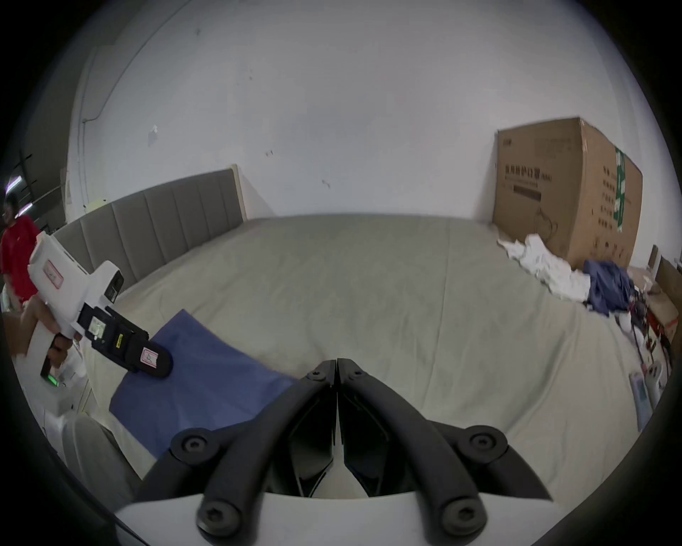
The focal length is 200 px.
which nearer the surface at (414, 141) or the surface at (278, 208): The surface at (414, 141).
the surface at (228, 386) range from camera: 0.22 meters.
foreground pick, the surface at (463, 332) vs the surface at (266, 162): The surface at (463, 332).
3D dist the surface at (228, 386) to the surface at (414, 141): 1.11 meters.
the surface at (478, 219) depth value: 0.90 meters.
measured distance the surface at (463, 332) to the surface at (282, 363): 0.28 meters.
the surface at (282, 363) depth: 0.26 meters.
